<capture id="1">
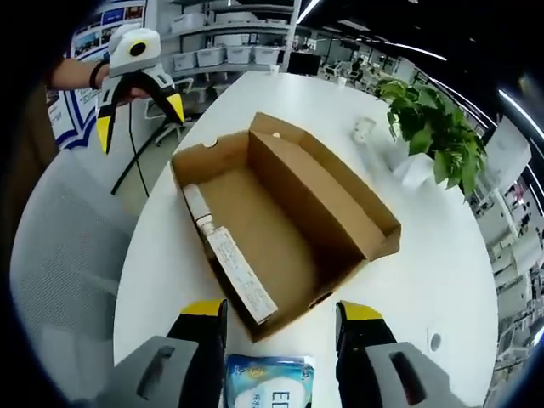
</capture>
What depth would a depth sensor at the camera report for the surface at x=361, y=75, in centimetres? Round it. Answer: 359
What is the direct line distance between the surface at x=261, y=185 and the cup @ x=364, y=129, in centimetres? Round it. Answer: 40
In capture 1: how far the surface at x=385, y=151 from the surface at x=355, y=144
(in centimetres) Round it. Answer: 13
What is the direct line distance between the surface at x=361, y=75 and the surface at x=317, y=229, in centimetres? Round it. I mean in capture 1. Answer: 587
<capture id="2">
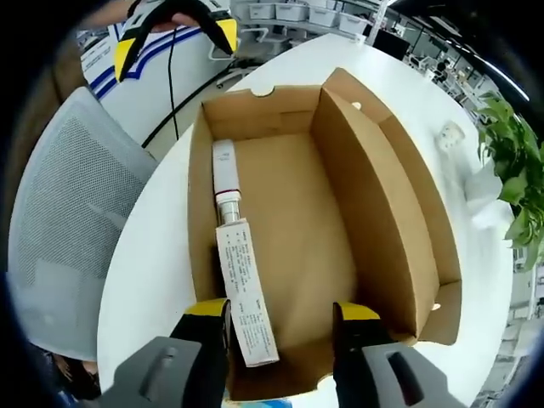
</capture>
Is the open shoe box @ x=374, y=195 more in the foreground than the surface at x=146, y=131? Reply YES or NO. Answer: YES
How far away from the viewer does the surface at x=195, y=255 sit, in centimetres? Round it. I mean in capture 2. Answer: 11
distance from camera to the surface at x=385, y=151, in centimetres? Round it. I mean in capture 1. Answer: 53
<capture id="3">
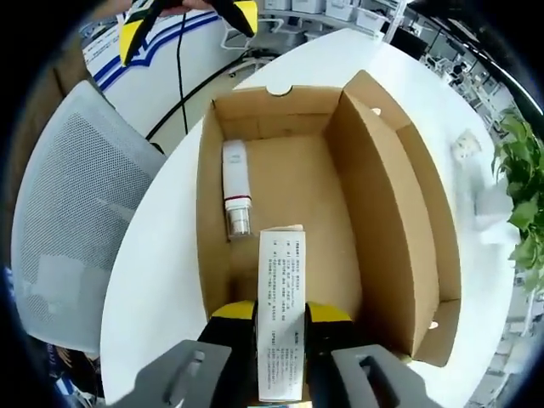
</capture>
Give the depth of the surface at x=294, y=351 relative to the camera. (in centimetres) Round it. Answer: 8
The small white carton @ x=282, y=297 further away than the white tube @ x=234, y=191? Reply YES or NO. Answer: NO
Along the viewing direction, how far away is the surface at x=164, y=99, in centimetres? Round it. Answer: 105
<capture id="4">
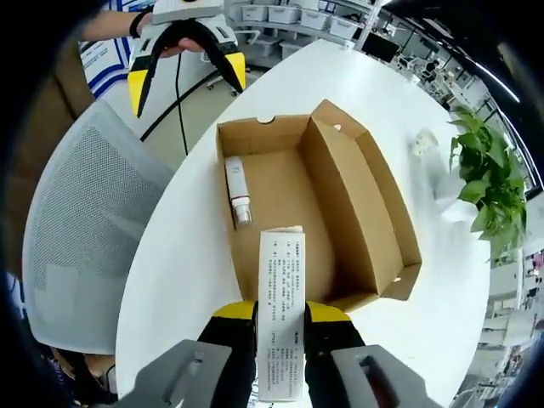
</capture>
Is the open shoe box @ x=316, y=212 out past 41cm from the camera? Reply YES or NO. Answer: NO
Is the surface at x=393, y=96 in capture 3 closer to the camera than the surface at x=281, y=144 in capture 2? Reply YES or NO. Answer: NO
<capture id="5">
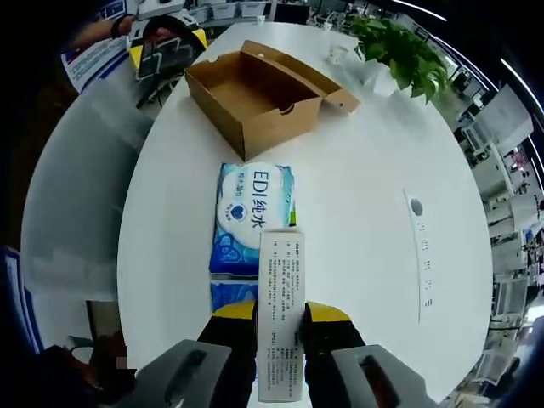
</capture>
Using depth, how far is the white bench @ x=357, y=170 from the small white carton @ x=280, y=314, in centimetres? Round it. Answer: 31
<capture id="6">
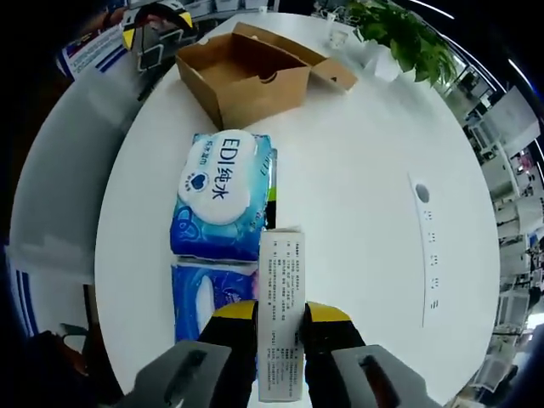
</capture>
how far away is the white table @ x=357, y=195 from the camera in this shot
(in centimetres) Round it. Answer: 24
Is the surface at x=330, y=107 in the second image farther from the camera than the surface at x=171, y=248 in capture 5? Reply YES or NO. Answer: NO
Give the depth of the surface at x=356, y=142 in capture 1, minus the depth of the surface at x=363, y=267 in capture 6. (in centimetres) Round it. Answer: 30
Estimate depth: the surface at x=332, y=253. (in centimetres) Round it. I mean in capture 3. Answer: 20
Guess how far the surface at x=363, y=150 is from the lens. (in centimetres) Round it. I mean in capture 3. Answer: 16
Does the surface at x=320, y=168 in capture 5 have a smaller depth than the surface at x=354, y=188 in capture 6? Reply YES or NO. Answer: NO
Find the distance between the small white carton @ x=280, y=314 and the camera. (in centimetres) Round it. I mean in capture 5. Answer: 9
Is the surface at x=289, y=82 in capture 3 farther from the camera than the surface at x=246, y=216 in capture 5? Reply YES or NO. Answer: YES
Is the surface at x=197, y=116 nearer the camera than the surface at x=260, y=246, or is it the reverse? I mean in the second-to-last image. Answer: surface at x=260, y=246
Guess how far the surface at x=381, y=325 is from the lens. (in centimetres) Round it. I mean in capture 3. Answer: 14
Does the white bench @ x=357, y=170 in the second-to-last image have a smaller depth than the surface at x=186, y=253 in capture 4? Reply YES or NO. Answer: NO
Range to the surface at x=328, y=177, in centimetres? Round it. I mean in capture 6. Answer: 25
